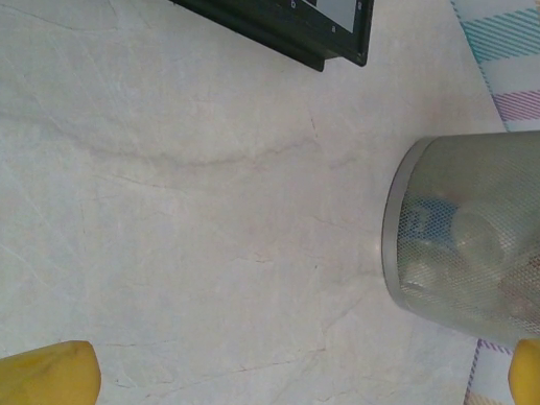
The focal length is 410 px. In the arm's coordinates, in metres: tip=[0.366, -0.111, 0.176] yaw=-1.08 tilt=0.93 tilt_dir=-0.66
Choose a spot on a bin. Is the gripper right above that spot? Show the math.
Bin: at (511, 232)
Going straight down, the gripper lands at: (43, 260)
Gap right in the picture ~ 0.309 m
Gap up in the picture ~ -0.018 m (measured parallel to the ground, though from here the point appears above the landing spot)
Picture right, in the arm's axes = (cos(yaw), sin(yaw)) = (cos(-1.08), sin(-1.08)) = (0.471, -0.882)
Picture up, in the arm's axes = (-sin(yaw), cos(yaw)) = (0.882, 0.471)
Move = gap right * picture right + gap up * picture up = 0.309 * (0.471, -0.882) + (-0.018) * (0.882, 0.471) = (0.130, -0.281) m
New position = tip + move = (0.366, -0.111) + (0.130, -0.281) = (0.496, -0.392) m
Distance to move = sqrt(0.130**2 + (-0.281)**2) = 0.310 m
Lined up (within 0.02 m)? 0.310 >= 0.02, so no
